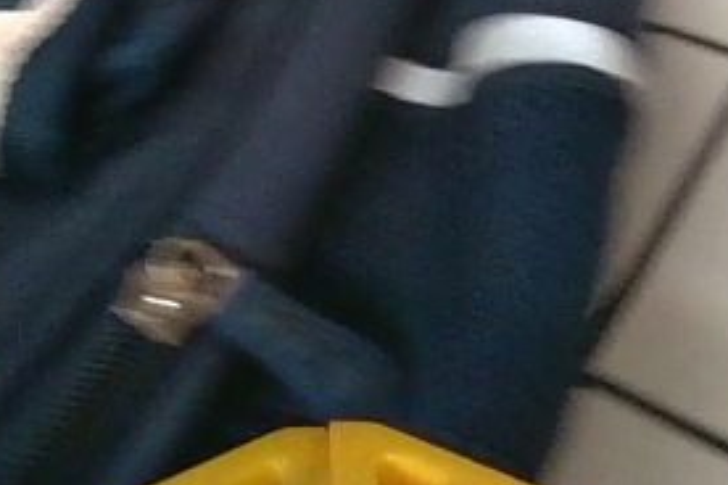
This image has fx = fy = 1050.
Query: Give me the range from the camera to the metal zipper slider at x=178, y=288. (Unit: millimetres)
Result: 155
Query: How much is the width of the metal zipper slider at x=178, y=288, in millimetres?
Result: 14
